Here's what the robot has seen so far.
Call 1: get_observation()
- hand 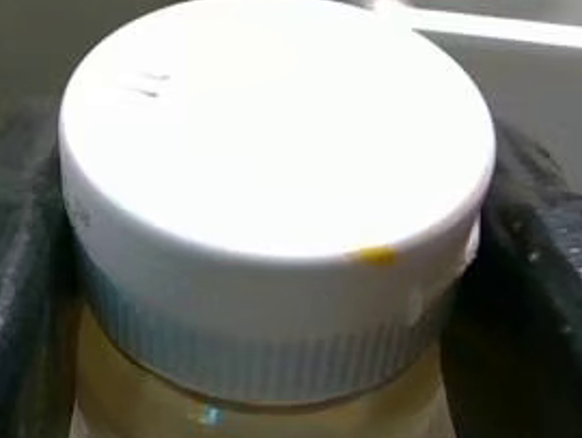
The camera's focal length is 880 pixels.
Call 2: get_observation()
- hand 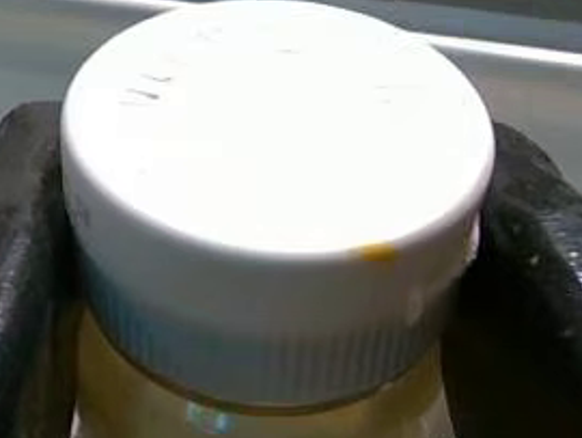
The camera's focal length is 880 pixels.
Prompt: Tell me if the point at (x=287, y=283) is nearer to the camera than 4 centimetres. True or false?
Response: false

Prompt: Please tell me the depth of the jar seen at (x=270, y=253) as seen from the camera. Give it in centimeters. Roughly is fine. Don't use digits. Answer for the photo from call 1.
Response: six centimetres

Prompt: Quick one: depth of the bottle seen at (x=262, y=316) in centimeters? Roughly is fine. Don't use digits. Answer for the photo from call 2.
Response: six centimetres

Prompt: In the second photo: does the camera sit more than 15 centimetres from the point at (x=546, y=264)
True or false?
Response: false

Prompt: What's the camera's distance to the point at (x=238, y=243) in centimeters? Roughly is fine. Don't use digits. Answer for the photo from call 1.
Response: six centimetres

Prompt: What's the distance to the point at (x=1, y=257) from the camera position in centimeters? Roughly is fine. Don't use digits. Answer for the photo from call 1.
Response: six centimetres

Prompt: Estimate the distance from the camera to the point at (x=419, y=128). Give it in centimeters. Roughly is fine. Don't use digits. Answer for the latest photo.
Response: seven centimetres

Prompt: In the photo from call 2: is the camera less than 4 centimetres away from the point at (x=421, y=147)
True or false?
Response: false

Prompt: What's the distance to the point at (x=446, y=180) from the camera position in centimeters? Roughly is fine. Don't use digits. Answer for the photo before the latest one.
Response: seven centimetres

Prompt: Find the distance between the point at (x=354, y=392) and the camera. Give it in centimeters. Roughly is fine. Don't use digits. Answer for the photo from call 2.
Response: seven centimetres

